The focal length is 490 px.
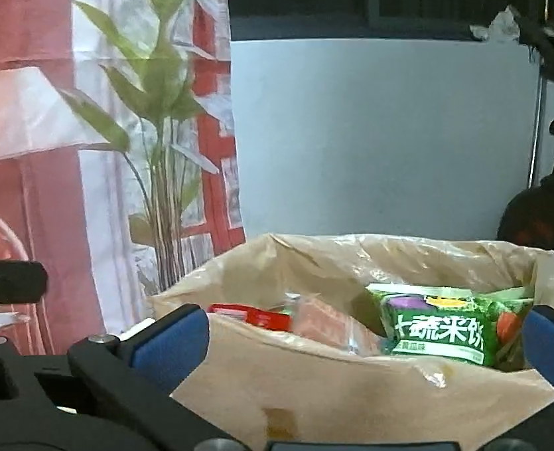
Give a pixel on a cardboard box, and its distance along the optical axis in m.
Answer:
(342, 393), 0.301 m

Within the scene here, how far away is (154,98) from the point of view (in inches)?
32.33

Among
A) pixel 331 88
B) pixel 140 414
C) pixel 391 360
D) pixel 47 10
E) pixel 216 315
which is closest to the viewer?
pixel 140 414

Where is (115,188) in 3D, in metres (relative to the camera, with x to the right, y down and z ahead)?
(-0.266, -0.056, 0.777)

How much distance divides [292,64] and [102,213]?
0.749m

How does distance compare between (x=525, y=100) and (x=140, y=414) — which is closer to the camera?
(x=140, y=414)

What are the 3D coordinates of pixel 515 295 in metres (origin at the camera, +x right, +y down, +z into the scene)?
(0.201, 0.063, 0.385)

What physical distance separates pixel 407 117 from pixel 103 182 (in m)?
0.993

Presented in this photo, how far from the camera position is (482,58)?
1475mm

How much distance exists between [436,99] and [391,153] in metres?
0.234

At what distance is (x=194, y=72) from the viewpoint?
2.924 ft

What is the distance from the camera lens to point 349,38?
1330 millimetres

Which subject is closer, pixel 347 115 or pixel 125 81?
pixel 125 81

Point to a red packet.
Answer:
[255, 316]

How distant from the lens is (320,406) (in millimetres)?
314

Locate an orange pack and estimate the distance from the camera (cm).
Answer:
[326, 323], 39.2 cm

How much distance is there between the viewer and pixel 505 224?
1.518m

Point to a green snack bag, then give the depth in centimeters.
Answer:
[438, 334], 35.9 centimeters

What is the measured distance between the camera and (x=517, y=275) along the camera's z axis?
0.414 m

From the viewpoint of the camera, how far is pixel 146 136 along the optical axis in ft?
2.690

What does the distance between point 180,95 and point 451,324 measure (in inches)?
26.45
